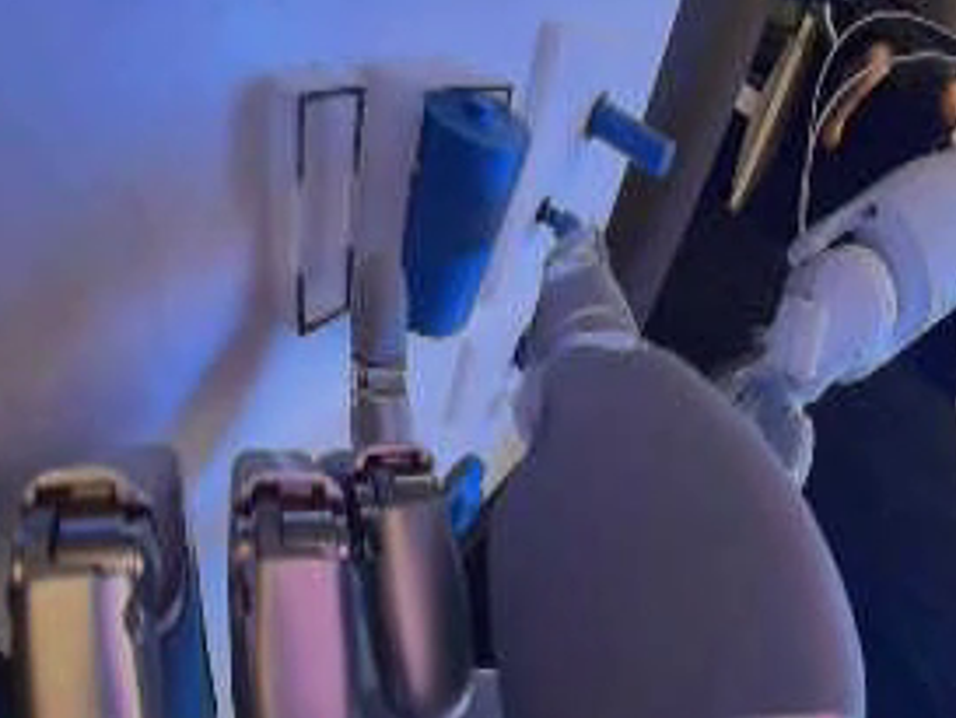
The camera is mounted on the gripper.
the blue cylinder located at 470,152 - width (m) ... 0.03
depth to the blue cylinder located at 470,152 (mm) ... 115
